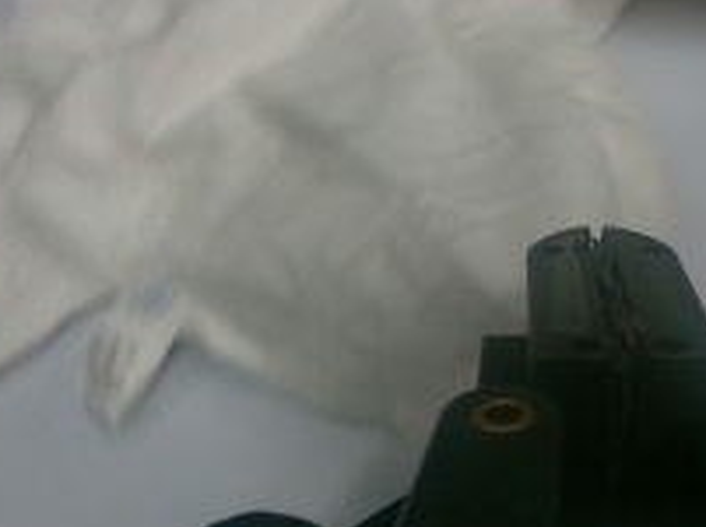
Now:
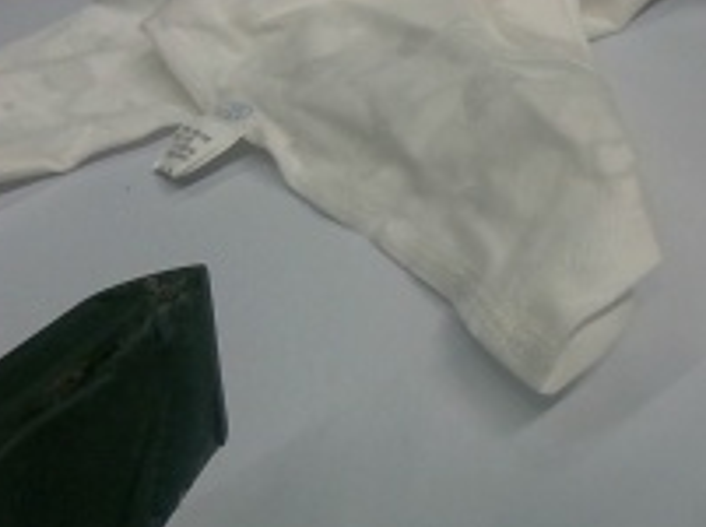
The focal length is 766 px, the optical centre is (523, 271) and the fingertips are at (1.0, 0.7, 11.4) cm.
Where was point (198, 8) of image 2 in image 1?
[69, 141]
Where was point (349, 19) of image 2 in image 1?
[265, 126]
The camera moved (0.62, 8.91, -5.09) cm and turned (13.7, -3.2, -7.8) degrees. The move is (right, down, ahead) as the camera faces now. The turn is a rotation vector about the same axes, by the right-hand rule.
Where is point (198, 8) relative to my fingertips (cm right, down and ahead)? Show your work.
In image 1: (69, 141)
Lens distortion: small
Without the rotation = (69, 141) rotated by (-13.7, 3.2, 7.8) degrees = (142, 272)
Disparity in y = 272 − 8 = 264 px
Pixels from centre = 272 − 271 = 1 px
Depth = (focal length × move down − pixels from centre × move ahead) ÷ disparity = (766 × 8.91 − 1 × (-5.09)) ÷ 264 = (6825.06 − (-5.09)) ÷ 264 = 6830.15 ÷ 264 = 25.9 cm
Right of the camera ≈ -11.1 cm
Down from the camera ≈ -9.0 cm
From the fingertips = (right, down, depth) − fingertips = (-11.1, -9.0, 25.9) − (1.0, 0.7, 11.4) = (-12.1, -9.7, 14.5) cm
Between the fingers? no
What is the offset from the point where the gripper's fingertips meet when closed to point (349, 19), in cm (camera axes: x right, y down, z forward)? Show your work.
In image 1: (265, 126)
Lens distortion: small
Without the rotation = (265, 126) rotated by (-13.7, 3.2, 7.8) degrees = (326, 282)
Disparity in y = 282 − 19 = 263 px
Pixels from centre = 282 − 271 = 11 px
Depth = (focal length × move down − pixels from centre × move ahead) ÷ disparity = (766 × 8.91 − 11 × (-5.09)) ÷ 263 = (6825.06 − (-55.99)) ÷ 263 = 6881.05 ÷ 263 = 26.2 cm
Right of the camera = (x − centre x) × depth ÷ focal length = (349 − 523) × 26.2 ÷ 766 = -6.0 cm
Down from the camera = (y − centre y) × depth ÷ focal length = (19 − 271) × 26.2 ÷ 766 = -8.6 cm
From the fingertips = (right, down, depth) − fingertips = (-6.0, -8.6, 26.2) − (1.0, 0.7, 11.4) = (-7.0, -9.3, 14.8) cm
Between the fingers? no
